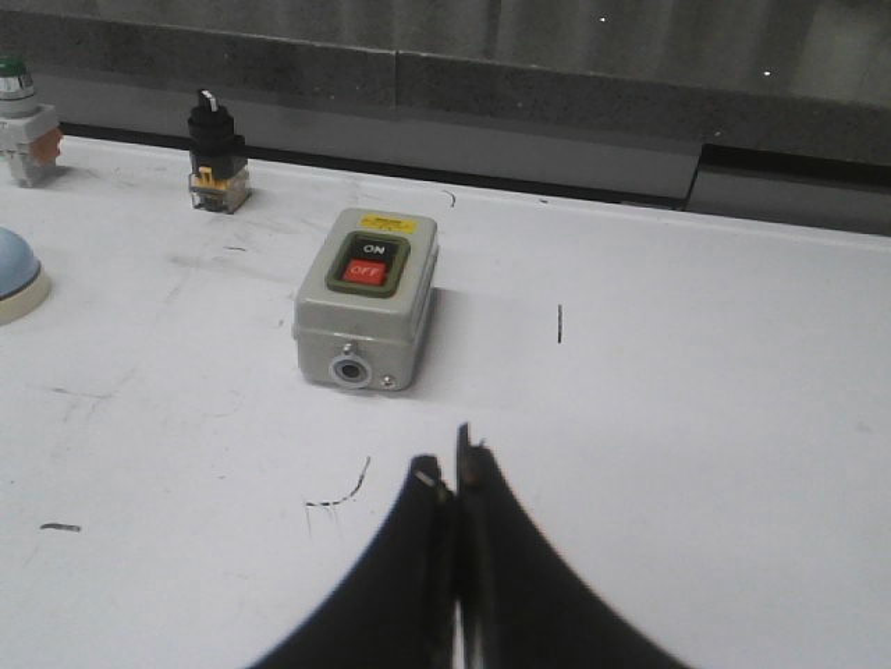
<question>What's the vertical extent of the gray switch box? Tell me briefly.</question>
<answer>It's 5.4 centimetres tall.</answer>
